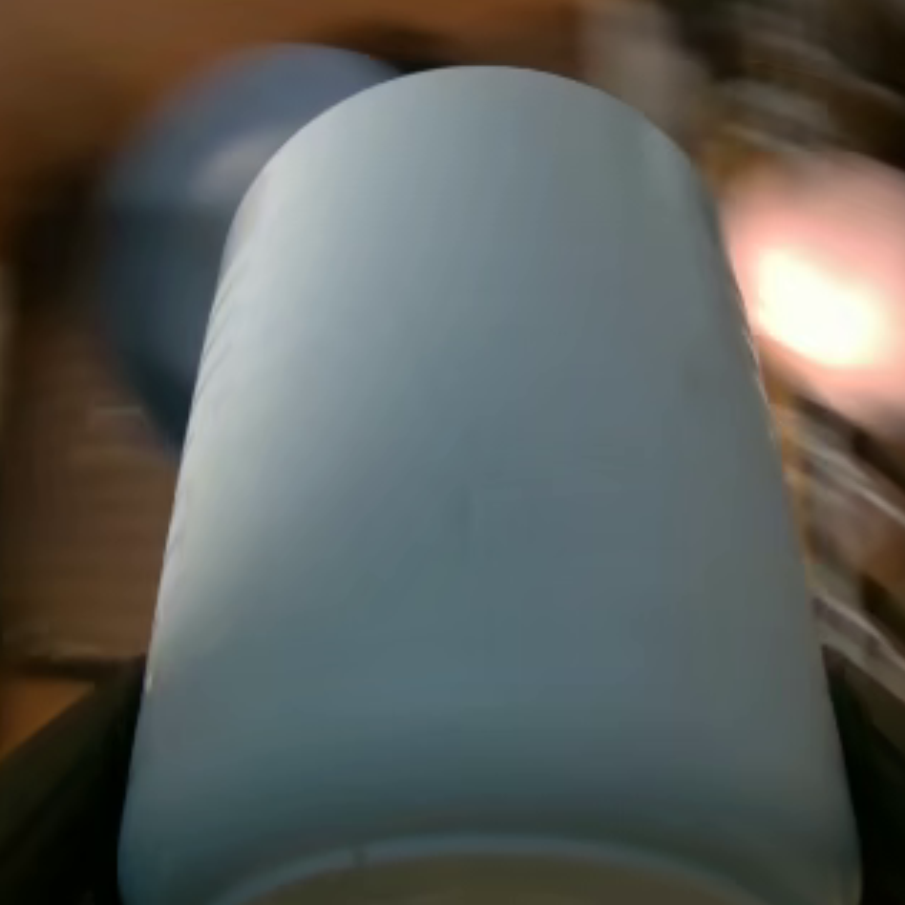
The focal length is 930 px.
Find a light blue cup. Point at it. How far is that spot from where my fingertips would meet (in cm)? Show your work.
Where the fingertips would meet: at (450, 729), depth ≈ 9.5 cm
Light blue cup: at (491, 708), depth ≈ 6.2 cm
Forward = object depth − fingertip depth = 6.2 − 9.5 = -3.3 cm
Right of the fingertips ≈ 0.3 cm
Down from the fingertips ≈ -1.4 cm
Distance = √(forward² + right² + down²) = √((-3.3)² + 0.3² + (-1.4)²) = 3.6 cm
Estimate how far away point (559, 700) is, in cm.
6.2
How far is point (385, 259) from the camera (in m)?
0.09
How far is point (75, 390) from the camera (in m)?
0.54
